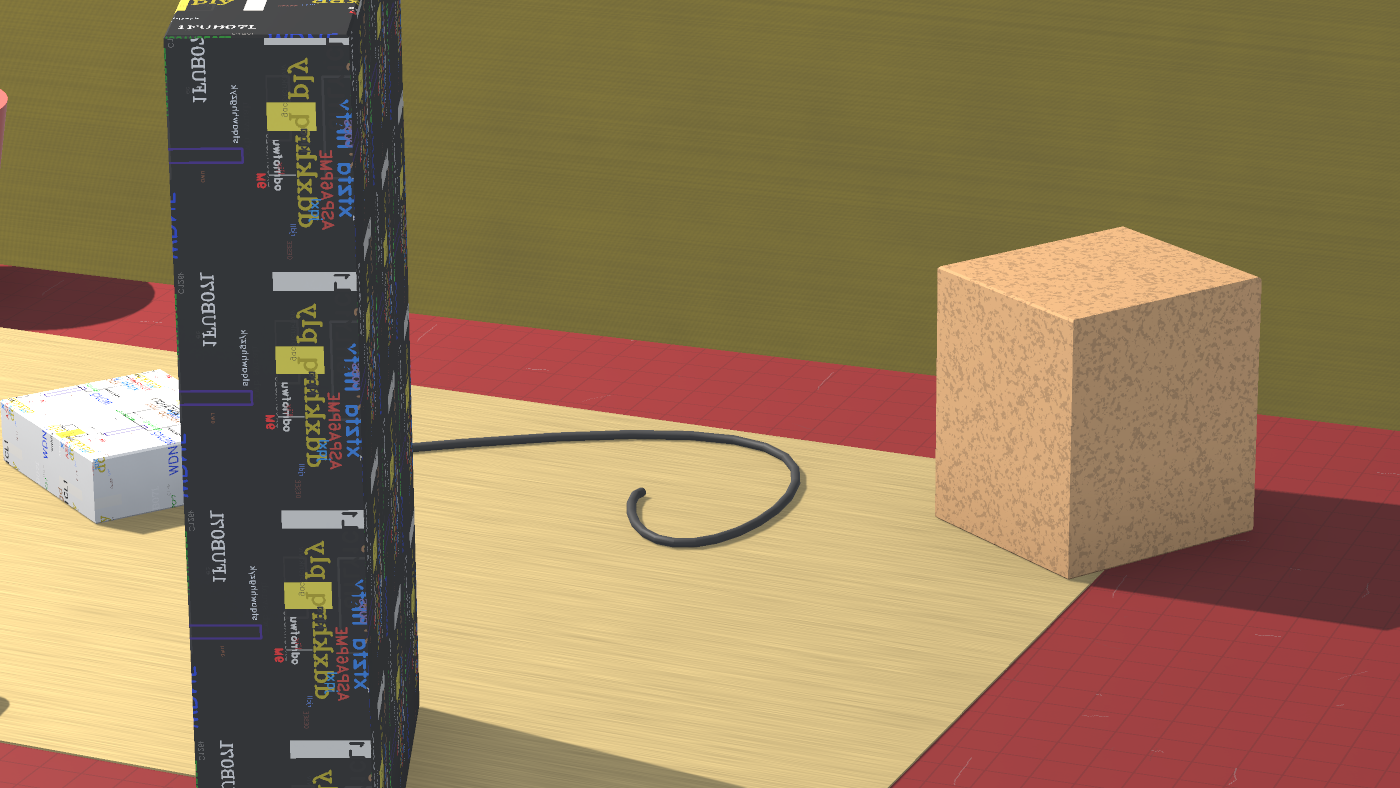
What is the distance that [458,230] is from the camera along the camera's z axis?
226.3cm

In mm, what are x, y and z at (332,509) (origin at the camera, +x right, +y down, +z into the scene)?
(-107, 34, 1383)

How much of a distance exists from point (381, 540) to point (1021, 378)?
0.352 metres

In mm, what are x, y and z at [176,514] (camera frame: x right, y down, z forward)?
(-198, 46, 1796)

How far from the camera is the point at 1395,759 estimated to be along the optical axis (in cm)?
157.1

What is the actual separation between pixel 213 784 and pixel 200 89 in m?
0.214

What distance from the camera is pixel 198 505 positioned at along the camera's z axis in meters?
1.383

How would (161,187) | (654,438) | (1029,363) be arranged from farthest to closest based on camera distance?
(161,187), (654,438), (1029,363)

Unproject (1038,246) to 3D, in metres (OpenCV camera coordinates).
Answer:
(0.127, -0.055, 1.778)

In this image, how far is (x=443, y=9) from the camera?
7.316ft

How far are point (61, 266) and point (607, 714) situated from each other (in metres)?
0.814

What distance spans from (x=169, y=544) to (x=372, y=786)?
1.220 feet

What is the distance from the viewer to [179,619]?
1.694 m

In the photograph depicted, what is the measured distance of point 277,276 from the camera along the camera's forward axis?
136.0 cm

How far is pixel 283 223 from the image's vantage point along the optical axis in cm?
135.5

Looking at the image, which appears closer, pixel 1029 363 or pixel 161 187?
pixel 1029 363

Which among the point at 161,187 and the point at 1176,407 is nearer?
the point at 1176,407

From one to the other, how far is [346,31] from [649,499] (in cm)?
49.7

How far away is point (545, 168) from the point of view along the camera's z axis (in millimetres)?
2236

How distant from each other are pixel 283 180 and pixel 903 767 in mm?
339

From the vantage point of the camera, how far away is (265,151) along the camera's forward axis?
53.06 inches

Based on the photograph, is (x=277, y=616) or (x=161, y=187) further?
(x=161, y=187)

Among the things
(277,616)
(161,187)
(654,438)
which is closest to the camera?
(277,616)
